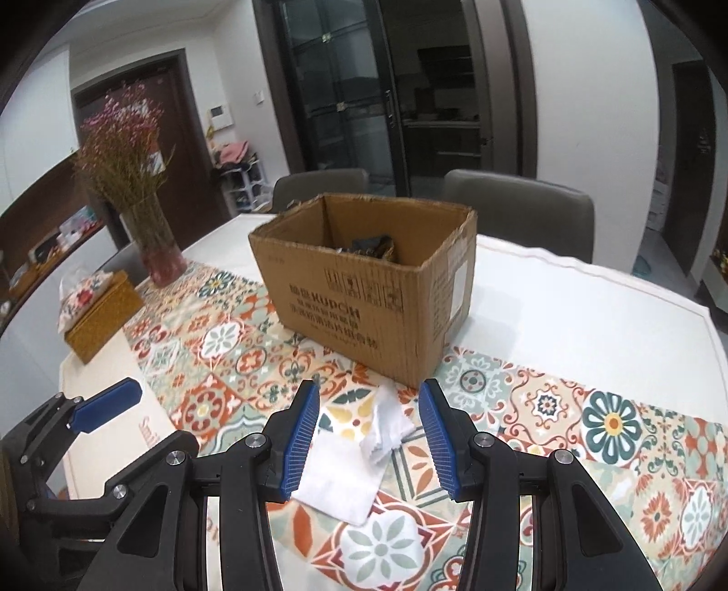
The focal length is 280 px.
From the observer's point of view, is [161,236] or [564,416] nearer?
[564,416]

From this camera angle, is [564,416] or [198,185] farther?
[198,185]

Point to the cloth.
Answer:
[360,459]

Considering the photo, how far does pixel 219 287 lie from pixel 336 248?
0.290 m

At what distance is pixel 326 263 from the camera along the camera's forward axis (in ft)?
0.798

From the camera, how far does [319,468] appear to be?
0.237 m

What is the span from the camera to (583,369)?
0.859 feet

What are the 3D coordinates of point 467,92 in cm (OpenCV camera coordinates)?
(118.7, -263.4, 242.5)

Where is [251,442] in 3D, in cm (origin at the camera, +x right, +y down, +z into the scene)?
(-3.6, 4.0, 7.6)

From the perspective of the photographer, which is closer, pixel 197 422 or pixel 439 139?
pixel 197 422

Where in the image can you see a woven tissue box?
(98, 314)

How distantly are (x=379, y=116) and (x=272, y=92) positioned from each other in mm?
770

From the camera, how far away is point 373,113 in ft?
4.243

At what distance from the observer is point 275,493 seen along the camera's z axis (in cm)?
6.3

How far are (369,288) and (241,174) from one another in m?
2.016

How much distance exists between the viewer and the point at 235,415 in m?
0.298

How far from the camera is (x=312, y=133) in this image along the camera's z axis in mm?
1579

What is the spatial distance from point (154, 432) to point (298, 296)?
29.0 centimetres

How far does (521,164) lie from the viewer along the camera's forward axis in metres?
1.066
